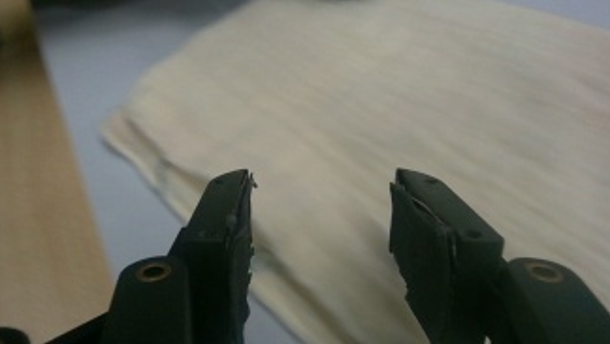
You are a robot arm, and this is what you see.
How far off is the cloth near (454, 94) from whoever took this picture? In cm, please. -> 15.7 centimeters
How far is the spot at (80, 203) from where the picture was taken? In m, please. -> 0.165 meters
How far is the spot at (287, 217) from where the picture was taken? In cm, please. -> 13.6 centimeters
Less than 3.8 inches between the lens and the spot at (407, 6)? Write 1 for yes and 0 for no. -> 0
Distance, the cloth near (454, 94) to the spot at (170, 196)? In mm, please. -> 112 millimeters
